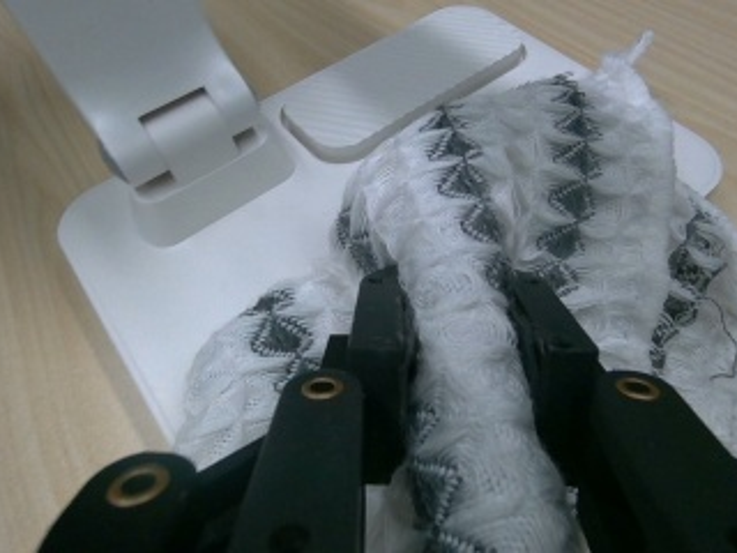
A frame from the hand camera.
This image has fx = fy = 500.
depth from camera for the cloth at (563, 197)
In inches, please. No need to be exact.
~4 inches
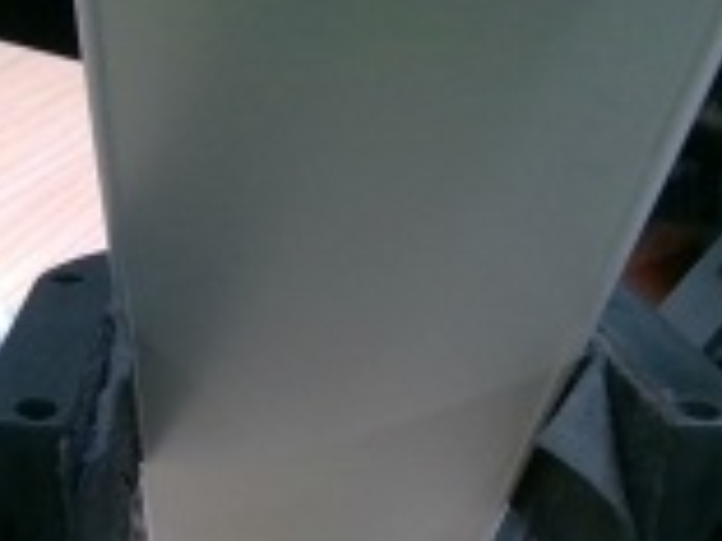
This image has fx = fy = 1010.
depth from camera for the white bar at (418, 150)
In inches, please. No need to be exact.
~3 inches
